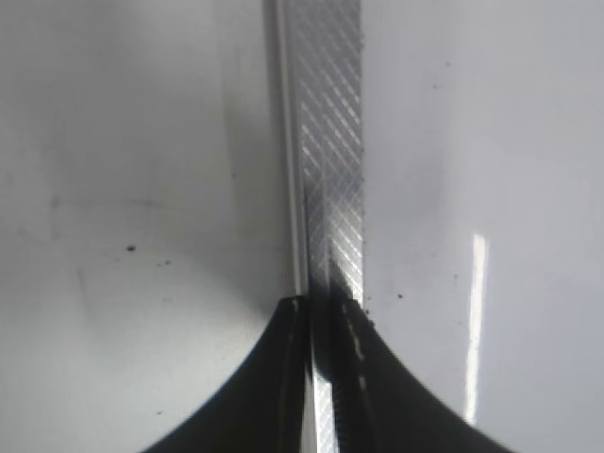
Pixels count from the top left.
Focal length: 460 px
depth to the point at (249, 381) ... 80 millimetres
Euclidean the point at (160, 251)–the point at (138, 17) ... 52 millimetres
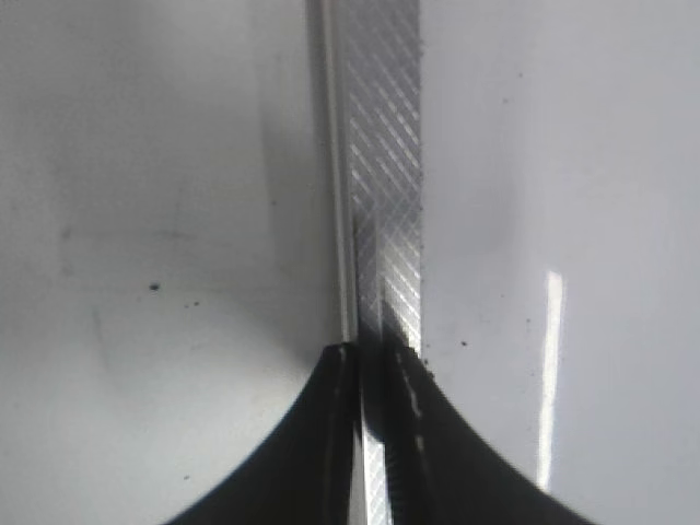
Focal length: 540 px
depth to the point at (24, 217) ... 101 millimetres
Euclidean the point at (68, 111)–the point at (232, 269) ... 42 millimetres
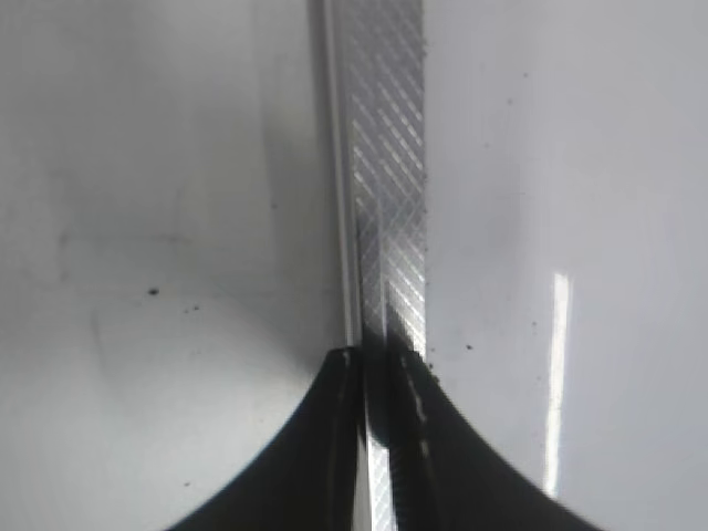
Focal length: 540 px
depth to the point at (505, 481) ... 71 millimetres
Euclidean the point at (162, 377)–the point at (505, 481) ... 74 millimetres
